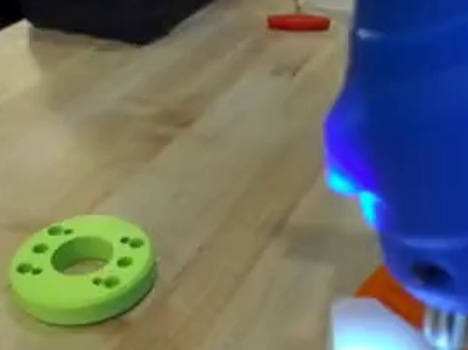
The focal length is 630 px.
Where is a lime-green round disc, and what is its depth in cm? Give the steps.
Pixel: (66, 298)
Opposite edges: (12, 290), (152, 250)
Span in pixels = sqrt((152 - 12)^2 + (290 - 250)^2) = 146 px
Physical span: about 8.5 cm
Distance = focal length * physical span / span in pixels = 630 * 8.5 / 146 = 36.7 cm
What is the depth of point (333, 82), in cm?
67.2
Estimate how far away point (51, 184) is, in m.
0.498
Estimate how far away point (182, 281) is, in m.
0.416
